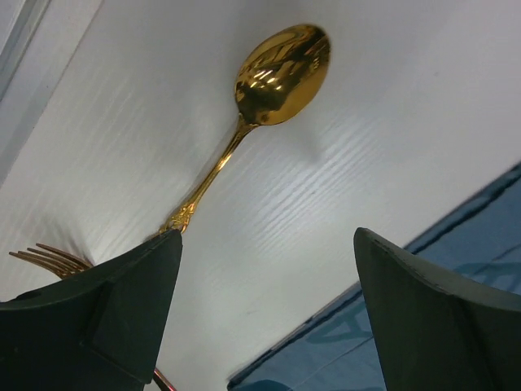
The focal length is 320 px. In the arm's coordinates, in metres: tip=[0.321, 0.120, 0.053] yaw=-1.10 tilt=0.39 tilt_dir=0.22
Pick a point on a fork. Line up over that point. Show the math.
Fork: pixel (57, 261)
Going straight down, the gripper lands at: (260, 197)
Offset right in the image ≈ -0.127 m
Offset up in the image ≈ -0.038 m
Image right, in the arm's axes = (cos(yaw), sin(yaw)) = (cos(-1.10), sin(-1.10)) = (0.454, -0.891)
Image up, in the arm's axes = (-sin(yaw), cos(yaw)) = (0.891, 0.454)
Move = offset right × image right + offset up × image up = -0.127 × (0.454, -0.891) + (-0.038) × (0.891, 0.454) = (-0.092, 0.096) m
Goal = tip + move = (0.321, 0.120) + (-0.092, 0.096) = (0.229, 0.216) m
Distance to move = √((-0.092)² + 0.096²) = 0.133 m
Lined up already (within 0.02 m)? 0.133 ≥ 0.02, so no
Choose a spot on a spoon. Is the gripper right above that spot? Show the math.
Spoon: pixel (281, 76)
Going straight down, the gripper lands at: (260, 197)
Offset right in the image ≈ 0.009 m
Offset up in the image ≈ 0.068 m
Image right, in the arm's axes = (cos(yaw), sin(yaw)) = (cos(-1.10), sin(-1.10)) = (0.454, -0.891)
Image up, in the arm's axes = (-sin(yaw), cos(yaw)) = (0.891, 0.454)
Move = offset right × image right + offset up × image up = 0.009 × (0.454, -0.891) + 0.068 × (0.891, 0.454) = (0.065, 0.023) m
Goal = tip + move = (0.321, 0.120) + (0.065, 0.023) = (0.386, 0.143) m
Distance to move = √(0.065² + 0.023²) = 0.069 m
Lined up (within 0.02 m)? 0.069 ≥ 0.02, so no
